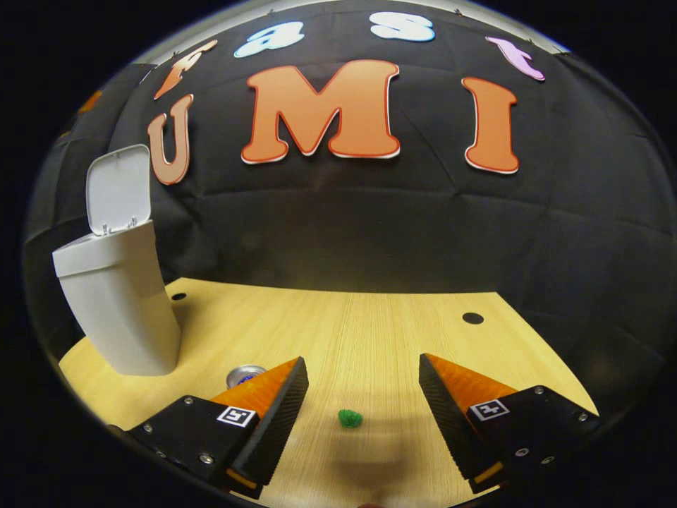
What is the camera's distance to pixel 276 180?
0.492m

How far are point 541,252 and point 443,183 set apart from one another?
39.3 centimetres

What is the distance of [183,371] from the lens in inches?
11.22

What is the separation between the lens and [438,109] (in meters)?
0.365

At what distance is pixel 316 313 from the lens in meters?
0.511

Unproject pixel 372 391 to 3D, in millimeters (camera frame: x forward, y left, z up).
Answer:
(279, -48, -237)

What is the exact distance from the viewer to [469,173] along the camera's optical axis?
418 mm

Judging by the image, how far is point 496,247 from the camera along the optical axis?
483 millimetres

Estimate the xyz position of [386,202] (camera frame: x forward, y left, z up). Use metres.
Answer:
(0.483, -0.107, 0.130)

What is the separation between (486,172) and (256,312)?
668 mm

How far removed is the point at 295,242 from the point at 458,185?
0.424 metres

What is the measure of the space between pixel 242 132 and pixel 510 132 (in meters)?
0.658

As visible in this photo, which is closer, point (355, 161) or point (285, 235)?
point (355, 161)

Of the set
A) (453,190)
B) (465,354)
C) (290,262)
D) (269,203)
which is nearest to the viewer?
(465,354)

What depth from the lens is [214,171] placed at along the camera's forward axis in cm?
49.7

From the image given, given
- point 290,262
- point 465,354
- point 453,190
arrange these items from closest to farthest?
point 465,354 < point 453,190 < point 290,262

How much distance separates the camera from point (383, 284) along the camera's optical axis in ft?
1.924

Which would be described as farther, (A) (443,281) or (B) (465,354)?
(A) (443,281)

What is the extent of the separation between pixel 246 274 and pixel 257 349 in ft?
1.037

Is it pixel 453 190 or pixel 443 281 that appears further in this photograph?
pixel 443 281

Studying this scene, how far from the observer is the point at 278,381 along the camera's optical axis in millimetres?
107

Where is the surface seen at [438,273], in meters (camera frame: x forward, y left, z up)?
(0.546, -0.261, -0.057)

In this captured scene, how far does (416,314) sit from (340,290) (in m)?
0.220
